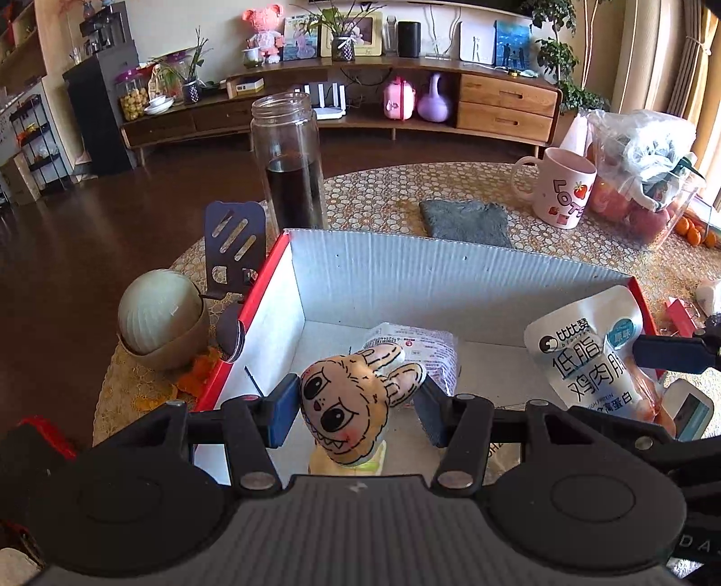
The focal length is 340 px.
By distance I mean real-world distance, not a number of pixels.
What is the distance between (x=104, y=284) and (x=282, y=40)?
152.8 centimetres

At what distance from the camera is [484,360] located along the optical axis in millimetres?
275

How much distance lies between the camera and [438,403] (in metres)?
0.11

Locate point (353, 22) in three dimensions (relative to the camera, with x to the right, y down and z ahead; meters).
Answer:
(-0.014, -1.437, 1.308)

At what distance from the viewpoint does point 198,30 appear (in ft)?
4.42

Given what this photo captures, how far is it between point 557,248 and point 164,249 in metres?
1.36

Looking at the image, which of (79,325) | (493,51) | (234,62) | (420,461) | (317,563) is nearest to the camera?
(317,563)

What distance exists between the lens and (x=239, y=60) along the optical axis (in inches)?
59.30

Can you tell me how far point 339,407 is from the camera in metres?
0.12

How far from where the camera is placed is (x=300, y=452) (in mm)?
231

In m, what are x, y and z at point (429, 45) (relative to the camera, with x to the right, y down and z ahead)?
(0.388, -1.361, 1.399)

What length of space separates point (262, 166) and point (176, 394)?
0.745 ft

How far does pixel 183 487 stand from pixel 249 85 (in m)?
1.85

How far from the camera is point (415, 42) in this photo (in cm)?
133.0

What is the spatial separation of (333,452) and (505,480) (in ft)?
0.26

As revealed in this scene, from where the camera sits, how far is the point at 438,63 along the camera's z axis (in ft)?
4.34

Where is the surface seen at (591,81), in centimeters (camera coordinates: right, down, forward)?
(124.6, -116.0, 117.5)

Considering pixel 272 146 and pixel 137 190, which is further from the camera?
pixel 137 190

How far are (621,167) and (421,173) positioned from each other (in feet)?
1.02

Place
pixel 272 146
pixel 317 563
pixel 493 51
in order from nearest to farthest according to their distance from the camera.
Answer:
pixel 317 563 → pixel 272 146 → pixel 493 51

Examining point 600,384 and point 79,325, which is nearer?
point 600,384

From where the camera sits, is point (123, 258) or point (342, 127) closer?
point (123, 258)

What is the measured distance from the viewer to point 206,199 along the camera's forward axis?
142.4cm
